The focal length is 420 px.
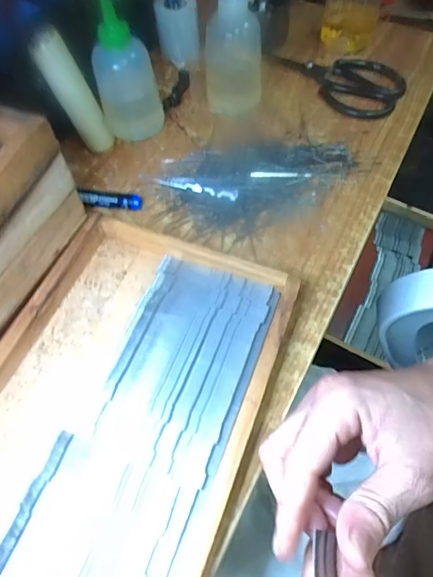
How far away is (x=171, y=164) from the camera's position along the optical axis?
44.5 centimetres

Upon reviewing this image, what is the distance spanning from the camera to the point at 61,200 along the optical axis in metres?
0.342

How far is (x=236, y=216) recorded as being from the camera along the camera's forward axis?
1.346 ft

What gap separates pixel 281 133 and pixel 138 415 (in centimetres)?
33.8

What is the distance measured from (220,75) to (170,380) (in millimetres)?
357

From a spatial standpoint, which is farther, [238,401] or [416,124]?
[416,124]

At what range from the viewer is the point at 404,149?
0.448 metres

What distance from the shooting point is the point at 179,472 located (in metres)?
0.292

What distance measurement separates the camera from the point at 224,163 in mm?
436

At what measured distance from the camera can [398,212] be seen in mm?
1076

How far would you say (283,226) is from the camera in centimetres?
40.4

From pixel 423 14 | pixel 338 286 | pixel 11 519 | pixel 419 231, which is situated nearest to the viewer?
pixel 11 519

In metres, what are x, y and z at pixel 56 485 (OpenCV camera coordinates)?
(-0.107, 0.132, 0.296)

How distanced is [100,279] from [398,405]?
0.258 m

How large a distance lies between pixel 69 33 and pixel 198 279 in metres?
0.253

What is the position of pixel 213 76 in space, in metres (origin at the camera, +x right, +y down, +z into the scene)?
(-0.004, -0.248, 0.482)

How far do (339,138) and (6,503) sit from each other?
0.449 meters

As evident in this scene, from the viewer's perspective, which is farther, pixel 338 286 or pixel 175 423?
pixel 338 286

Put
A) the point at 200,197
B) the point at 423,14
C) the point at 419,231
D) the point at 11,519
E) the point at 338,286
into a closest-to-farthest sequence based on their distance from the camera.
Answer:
the point at 11,519 → the point at 338,286 → the point at 200,197 → the point at 419,231 → the point at 423,14

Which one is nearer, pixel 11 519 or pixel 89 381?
pixel 11 519

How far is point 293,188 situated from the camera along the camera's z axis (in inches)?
16.63

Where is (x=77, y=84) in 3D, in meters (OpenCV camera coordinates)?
(-0.133, -0.196, 0.400)

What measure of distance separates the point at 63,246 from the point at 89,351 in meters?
0.094
